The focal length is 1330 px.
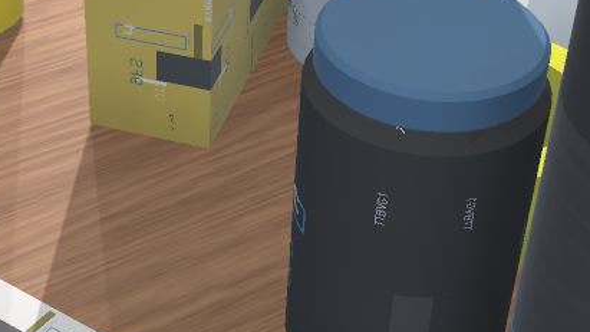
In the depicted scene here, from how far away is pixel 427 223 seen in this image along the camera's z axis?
0.425 metres

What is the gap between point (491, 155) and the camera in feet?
1.355

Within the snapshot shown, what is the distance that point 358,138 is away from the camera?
0.413 m

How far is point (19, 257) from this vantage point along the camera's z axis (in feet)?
1.762

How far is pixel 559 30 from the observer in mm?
652

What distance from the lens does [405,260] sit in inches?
17.11

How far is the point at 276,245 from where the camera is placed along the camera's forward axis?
552 mm

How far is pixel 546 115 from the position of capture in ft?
1.404

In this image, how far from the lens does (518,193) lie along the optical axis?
43.5 cm
